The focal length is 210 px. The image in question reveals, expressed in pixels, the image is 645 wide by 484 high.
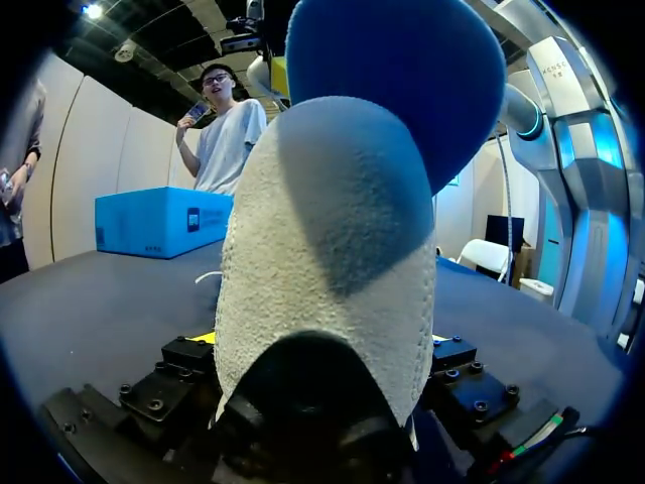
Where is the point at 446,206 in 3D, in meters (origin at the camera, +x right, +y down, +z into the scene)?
(1.388, -0.447, 2.019)

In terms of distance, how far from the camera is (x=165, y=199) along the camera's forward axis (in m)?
0.32

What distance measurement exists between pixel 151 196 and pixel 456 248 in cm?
260.6

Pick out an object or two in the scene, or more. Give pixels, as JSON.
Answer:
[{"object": "blue underside", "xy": [404, 90]}]

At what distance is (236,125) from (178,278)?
91.7 cm

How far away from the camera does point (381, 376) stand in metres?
0.04

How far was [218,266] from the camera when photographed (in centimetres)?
33.5

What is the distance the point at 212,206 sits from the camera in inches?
20.63

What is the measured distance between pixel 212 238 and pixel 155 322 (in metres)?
0.44

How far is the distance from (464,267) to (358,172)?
0.49 metres

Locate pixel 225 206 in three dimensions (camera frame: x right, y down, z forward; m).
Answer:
(-0.302, -0.129, 0.619)

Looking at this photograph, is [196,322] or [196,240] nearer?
[196,322]

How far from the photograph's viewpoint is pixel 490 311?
195 millimetres

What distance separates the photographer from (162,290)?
0.676 ft

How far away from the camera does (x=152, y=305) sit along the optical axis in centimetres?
16.7

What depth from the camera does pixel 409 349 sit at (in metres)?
0.05

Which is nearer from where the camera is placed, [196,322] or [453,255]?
[196,322]
